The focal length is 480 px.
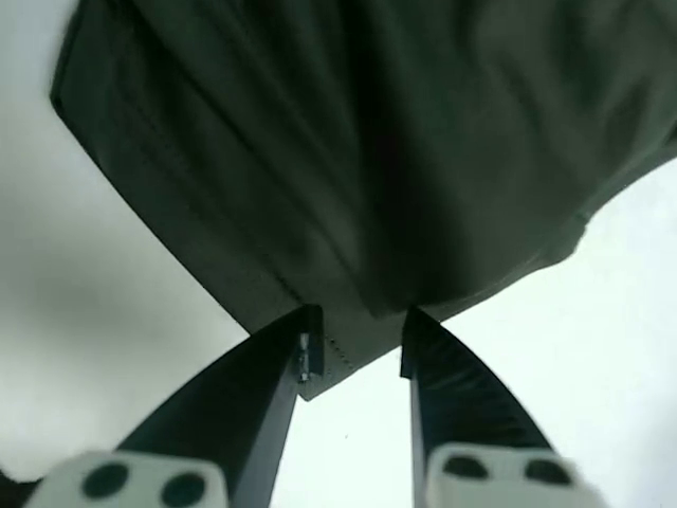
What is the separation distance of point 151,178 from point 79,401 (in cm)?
8.2

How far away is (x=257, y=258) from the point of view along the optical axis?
0.136 metres

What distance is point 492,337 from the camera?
147mm

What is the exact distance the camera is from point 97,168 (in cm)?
12.7

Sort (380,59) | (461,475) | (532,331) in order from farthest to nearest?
1. (532,331)
2. (380,59)
3. (461,475)

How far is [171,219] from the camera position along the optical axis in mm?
133

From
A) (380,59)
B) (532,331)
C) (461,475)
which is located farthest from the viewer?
(532,331)

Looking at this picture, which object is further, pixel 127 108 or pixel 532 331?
pixel 532 331

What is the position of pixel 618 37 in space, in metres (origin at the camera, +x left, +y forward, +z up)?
(-0.064, 0.113, 0.051)

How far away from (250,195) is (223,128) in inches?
0.72

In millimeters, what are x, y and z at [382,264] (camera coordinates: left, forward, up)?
(-10, 135, -3)

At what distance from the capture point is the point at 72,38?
0.375 feet

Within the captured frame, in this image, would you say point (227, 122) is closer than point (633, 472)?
Yes

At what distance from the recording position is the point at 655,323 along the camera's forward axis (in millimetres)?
145

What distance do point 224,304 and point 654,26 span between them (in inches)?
5.21

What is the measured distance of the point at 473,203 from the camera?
12.7cm

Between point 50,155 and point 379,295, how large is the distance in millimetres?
96

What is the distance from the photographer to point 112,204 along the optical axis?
13.1cm

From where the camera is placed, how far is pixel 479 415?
8.9 centimetres

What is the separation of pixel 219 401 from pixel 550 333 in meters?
0.102

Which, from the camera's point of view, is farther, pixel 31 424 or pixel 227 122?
pixel 31 424

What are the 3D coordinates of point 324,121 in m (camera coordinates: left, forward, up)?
(0.006, 0.121, 0.034)

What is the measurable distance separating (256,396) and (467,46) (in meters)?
0.092
